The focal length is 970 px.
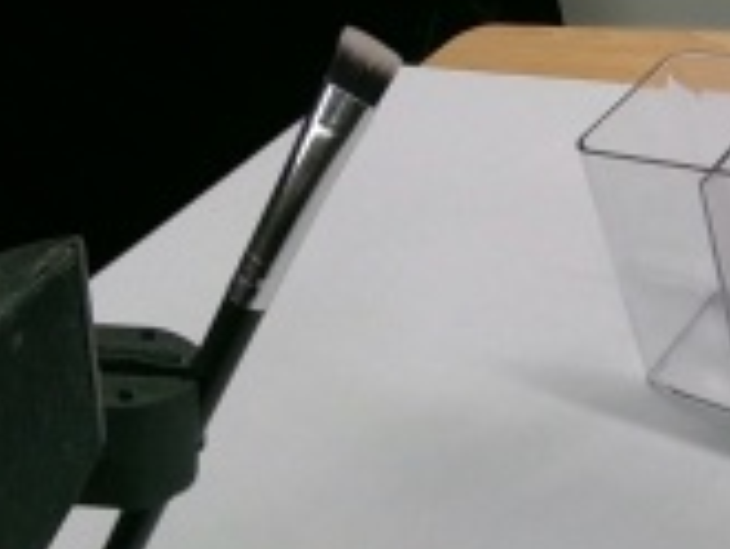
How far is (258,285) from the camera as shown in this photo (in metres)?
0.163

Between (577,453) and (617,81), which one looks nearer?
(577,453)

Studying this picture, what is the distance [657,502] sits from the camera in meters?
0.299

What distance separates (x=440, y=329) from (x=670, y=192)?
0.509 feet

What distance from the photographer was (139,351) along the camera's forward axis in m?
0.177

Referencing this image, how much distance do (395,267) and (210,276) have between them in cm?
11.1

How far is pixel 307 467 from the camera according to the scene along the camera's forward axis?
37.0cm

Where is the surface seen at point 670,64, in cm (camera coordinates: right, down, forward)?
(10.1, -6.9, 30.8)

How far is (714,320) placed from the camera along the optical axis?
0.291 metres

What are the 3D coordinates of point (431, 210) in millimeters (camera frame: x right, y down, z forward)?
(35, -33, 485)

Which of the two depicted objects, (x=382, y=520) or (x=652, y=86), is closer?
(x=652, y=86)

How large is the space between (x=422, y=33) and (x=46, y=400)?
1.690 m

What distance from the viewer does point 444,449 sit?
1.153 ft

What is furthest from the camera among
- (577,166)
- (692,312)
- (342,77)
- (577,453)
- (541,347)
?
(577,166)

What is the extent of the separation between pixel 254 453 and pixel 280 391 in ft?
0.109

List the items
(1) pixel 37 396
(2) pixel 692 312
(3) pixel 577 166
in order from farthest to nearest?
1. (3) pixel 577 166
2. (2) pixel 692 312
3. (1) pixel 37 396

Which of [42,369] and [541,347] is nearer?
[42,369]

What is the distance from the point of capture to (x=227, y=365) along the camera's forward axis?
0.172m

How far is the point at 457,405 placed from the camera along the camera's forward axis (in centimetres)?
36.7

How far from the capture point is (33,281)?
0.084 metres

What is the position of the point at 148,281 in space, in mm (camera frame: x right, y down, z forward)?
(-116, 3, 529)

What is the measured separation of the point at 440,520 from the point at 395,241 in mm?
178
